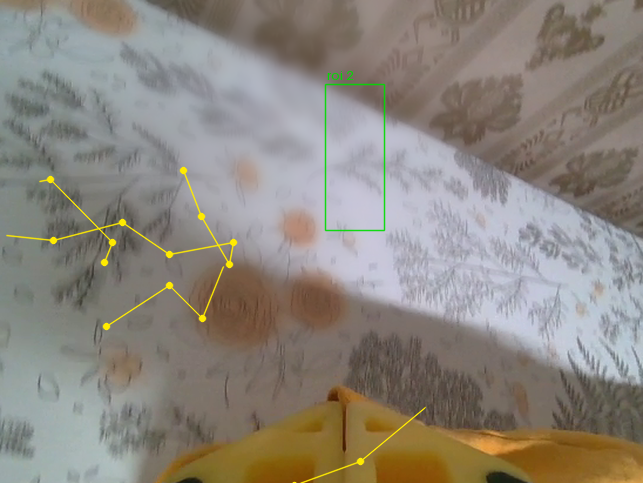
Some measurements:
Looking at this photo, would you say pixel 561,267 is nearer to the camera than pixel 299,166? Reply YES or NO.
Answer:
NO
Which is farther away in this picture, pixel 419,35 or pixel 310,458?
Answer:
pixel 419,35
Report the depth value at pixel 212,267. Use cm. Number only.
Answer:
20.3
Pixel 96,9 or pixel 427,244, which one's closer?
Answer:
pixel 96,9
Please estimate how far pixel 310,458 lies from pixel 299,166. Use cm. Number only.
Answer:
19.9
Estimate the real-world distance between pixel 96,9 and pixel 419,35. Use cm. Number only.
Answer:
17.9
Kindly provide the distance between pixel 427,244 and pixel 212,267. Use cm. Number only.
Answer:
13.6
